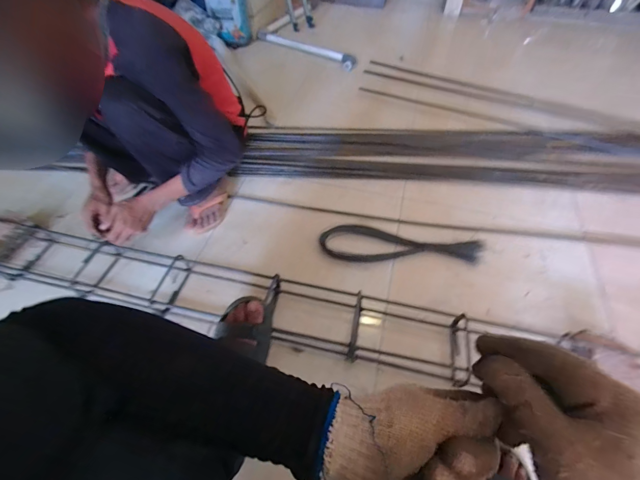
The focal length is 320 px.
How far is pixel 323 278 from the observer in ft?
2.658

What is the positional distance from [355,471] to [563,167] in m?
1.271

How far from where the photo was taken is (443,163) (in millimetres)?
1126

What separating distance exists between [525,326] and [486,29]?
2.074 m

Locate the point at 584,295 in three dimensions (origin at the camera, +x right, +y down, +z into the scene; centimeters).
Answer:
(65.3, 13.6, 78.6)

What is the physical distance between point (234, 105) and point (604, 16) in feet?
7.926

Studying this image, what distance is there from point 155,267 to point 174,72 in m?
0.486

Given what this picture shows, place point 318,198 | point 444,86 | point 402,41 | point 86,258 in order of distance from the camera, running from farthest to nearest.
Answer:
point 402,41
point 444,86
point 318,198
point 86,258

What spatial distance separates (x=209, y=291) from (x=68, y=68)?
95.2 cm

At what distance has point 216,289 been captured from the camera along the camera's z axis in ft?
2.563

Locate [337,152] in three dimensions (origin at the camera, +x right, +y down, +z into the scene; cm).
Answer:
(6.4, -31.7, 115.7)

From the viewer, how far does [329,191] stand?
0.999 metres

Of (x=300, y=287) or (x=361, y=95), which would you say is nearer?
(x=300, y=287)

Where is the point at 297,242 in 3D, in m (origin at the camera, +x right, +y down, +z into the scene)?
(-0.060, 0.006, 0.860)

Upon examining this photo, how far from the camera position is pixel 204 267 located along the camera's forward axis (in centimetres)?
84.0

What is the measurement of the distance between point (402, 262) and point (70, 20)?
4.009ft

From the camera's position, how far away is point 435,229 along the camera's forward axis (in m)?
0.911

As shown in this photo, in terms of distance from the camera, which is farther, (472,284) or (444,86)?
(444,86)

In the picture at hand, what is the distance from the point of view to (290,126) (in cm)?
115.3

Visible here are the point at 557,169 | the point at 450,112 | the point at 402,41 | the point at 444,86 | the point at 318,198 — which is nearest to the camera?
the point at 318,198

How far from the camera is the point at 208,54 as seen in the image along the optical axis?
76.6cm

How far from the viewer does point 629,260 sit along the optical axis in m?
0.852
